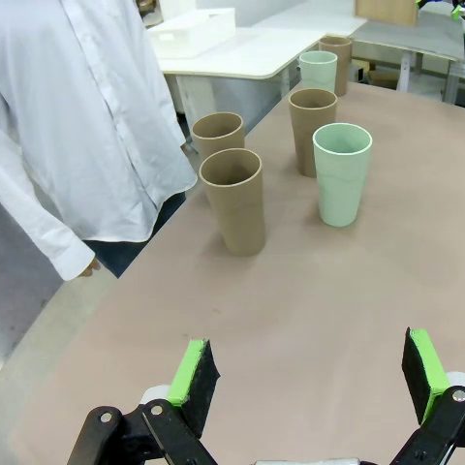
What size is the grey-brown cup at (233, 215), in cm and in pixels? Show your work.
Actual span: about 16.9 cm
Endpoints: (230, 149), (235, 255)
Apparent span = sqrt((235 - 230)^2 + (255 - 149)^2) = 106 px
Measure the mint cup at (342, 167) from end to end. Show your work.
Actual span: about 17.3 cm
Endpoints: (342, 123), (342, 226)
Apparent span = 226 - 123 = 103 px
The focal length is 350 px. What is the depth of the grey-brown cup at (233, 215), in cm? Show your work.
Distance from the camera = focal length * actual span / apparent span = 350 * 16.9 / 106 = 55.8 cm
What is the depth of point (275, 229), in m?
0.614
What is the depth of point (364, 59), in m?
3.311
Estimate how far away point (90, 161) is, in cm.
62.4
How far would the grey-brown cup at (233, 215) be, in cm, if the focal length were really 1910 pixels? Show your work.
Distance from the camera = focal length * actual span / apparent span = 1910 * 16.9 / 106 = 304.5 cm
